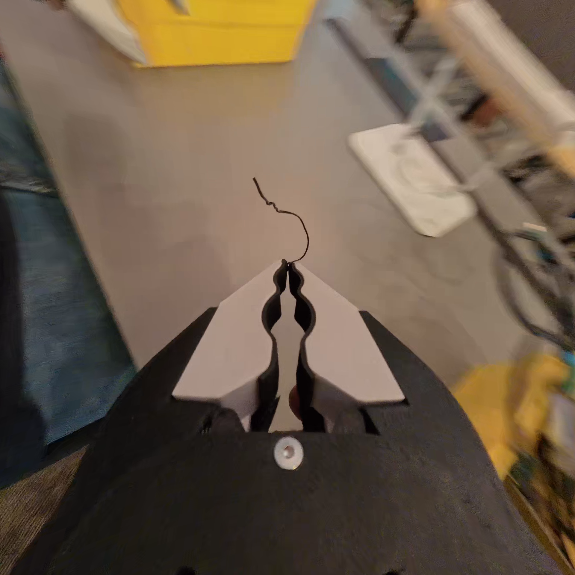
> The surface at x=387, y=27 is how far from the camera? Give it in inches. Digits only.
91.7
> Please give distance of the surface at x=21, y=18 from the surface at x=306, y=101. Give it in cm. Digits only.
38.6
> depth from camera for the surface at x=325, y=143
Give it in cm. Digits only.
39.4
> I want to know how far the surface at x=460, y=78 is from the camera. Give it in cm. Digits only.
244.4
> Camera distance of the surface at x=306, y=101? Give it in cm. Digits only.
41.8
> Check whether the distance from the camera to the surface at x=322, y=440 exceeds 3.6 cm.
Yes
